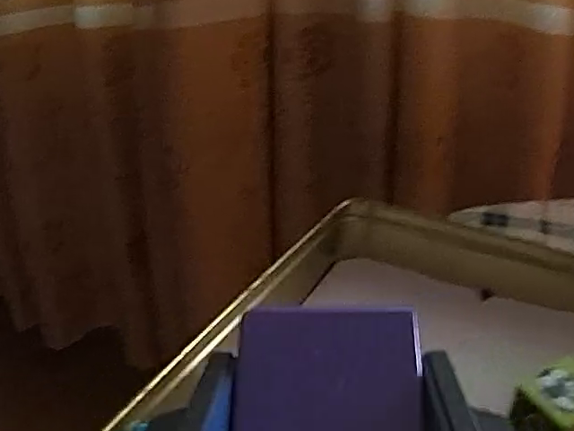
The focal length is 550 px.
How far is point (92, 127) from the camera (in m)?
0.791
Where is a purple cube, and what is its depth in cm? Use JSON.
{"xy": [330, 382], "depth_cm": 10.7}
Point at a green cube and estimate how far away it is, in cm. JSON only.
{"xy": [559, 407], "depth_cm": 20.4}
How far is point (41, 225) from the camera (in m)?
0.929
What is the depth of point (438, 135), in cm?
69.4
